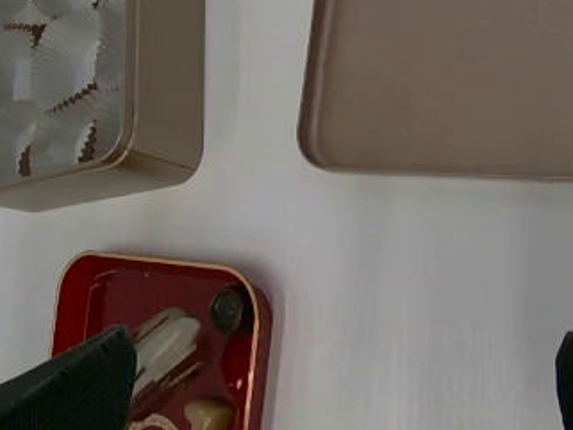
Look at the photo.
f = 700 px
which of the square golden-brown tin at (165, 31) and the whitish cups at (50, 68) does the camera see from farther away

the whitish cups

Farther one, the spot at (534, 407) or the spot at (111, 161)?

the spot at (111, 161)

Work out how far the spot at (564, 266) is from the camera's viewpoint. A rough figure will do.

0.29 m

Compute the depth of the spot at (350, 247) in camera coordinates. A rough figure will do.

0.36 m

Calculate the distance from the whitish cups at (50, 68) to the square golden-brown tin at (165, 31). A rough figure will do.

0.11 m

What's the z-distance of the spot at (118, 247) from the camera? A rough figure will do.

0.47 m

Identify the one closer to the camera: the spot at (422, 256) or the spot at (229, 232).

the spot at (422, 256)

